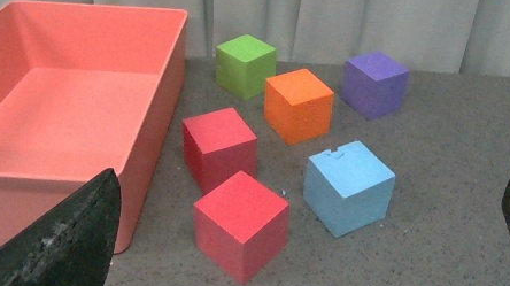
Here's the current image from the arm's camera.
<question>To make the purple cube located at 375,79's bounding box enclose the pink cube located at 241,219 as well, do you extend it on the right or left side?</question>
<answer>left</answer>
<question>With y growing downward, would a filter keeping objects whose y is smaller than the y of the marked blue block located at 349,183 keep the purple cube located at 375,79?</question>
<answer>yes</answer>
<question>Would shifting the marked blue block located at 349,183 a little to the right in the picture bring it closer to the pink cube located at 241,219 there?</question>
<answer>no</answer>
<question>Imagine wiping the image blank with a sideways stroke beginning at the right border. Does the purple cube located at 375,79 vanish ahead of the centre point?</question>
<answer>yes</answer>
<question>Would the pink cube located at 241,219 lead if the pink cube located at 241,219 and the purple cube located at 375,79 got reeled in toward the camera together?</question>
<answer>yes</answer>
